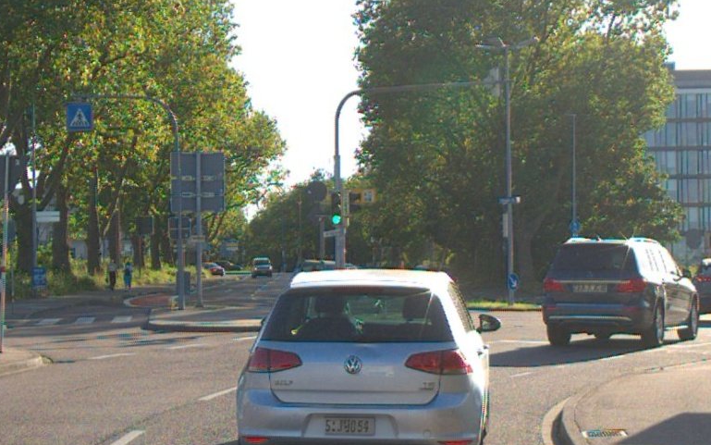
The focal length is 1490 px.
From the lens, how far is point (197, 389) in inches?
696

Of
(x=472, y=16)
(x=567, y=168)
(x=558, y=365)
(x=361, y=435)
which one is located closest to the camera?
(x=361, y=435)

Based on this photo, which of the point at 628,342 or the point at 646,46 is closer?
the point at 628,342

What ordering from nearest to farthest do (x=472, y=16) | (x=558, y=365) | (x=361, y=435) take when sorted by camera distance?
1. (x=361, y=435)
2. (x=558, y=365)
3. (x=472, y=16)

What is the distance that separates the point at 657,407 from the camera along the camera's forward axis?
564 inches

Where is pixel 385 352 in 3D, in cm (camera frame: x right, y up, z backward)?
(19, -81, -981)

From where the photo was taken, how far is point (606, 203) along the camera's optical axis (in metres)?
80.6

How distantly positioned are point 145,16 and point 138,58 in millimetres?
1937

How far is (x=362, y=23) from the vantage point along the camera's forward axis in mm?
77632

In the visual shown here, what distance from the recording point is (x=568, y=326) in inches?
1026

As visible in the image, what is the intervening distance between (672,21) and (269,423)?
233 ft

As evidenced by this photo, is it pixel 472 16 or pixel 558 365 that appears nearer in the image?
pixel 558 365

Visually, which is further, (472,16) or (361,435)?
(472,16)

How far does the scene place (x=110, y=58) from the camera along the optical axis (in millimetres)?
65688

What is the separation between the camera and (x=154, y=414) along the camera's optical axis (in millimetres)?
14747

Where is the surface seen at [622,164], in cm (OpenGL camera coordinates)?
(1390, 290, -7970)

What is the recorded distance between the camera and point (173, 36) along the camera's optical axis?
2578 inches

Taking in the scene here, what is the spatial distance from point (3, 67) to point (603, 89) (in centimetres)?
3243

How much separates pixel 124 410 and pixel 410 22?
59961 mm

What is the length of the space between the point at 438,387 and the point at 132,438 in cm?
388

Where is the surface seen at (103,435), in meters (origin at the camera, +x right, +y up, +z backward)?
(-2.23, -1.79, -13.01)

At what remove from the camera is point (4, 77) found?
190 ft

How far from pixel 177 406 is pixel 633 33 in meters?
68.6
